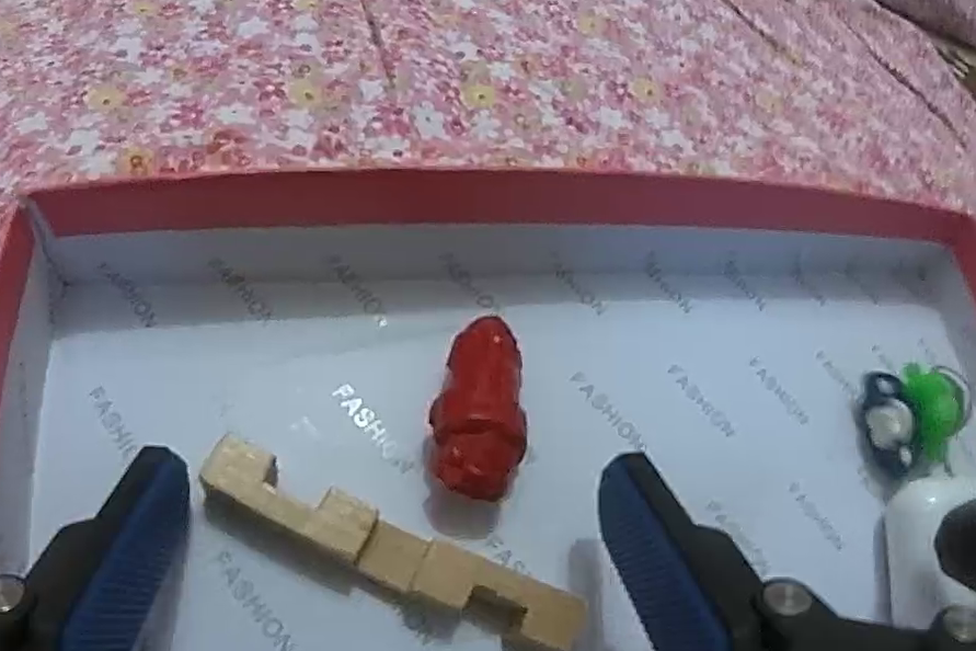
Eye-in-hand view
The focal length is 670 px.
Q1. The red toy at (474,415) width, in centimetres? Just the number.
A1. 1.7

Q2. Range to the red toy at (474,415), in centimetres? Just the number.
A2. 12.5

